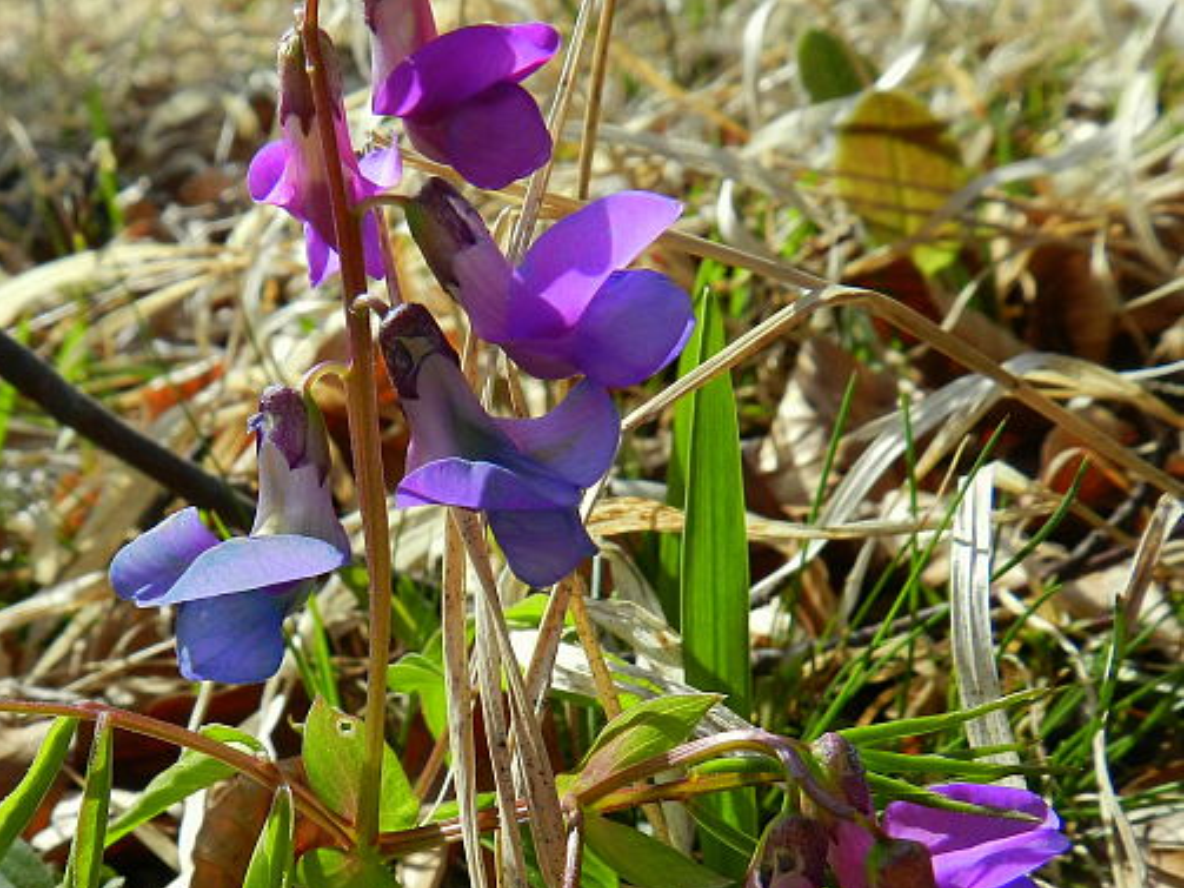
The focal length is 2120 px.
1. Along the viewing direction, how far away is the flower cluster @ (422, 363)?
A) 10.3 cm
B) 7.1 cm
A
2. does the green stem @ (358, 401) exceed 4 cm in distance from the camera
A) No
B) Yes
B
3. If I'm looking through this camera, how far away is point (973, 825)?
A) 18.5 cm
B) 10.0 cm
B
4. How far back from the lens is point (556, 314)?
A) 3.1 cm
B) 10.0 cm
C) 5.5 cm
B
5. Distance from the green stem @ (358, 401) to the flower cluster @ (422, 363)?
0.4 cm.
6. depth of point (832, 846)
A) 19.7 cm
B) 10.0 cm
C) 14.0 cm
B
